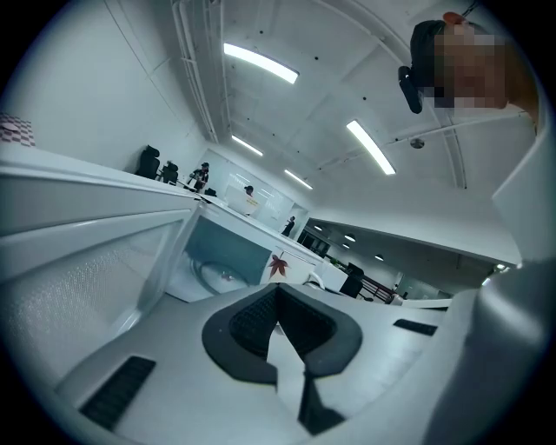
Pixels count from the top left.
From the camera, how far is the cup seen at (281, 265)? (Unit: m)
0.19
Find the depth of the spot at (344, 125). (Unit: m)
2.40
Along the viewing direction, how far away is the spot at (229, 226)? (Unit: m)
0.25
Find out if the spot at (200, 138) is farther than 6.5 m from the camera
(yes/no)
no
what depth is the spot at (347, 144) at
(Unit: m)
2.88
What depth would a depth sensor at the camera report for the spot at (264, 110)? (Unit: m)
3.22
